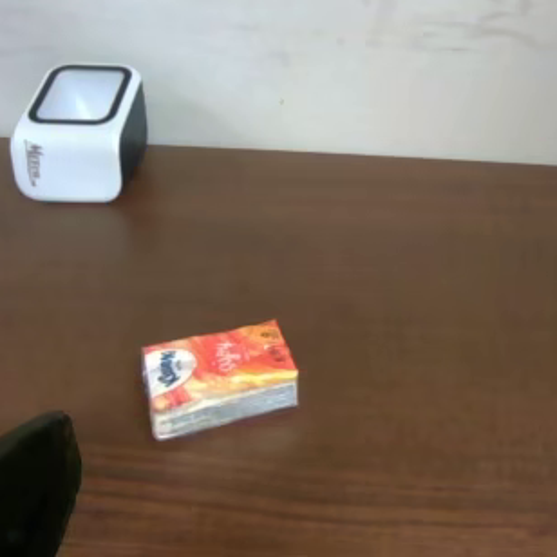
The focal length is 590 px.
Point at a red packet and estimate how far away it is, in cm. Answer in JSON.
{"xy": [217, 375], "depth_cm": 29.8}
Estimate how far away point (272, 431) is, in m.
0.30
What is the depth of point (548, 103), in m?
0.61
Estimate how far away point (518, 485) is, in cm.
28.4
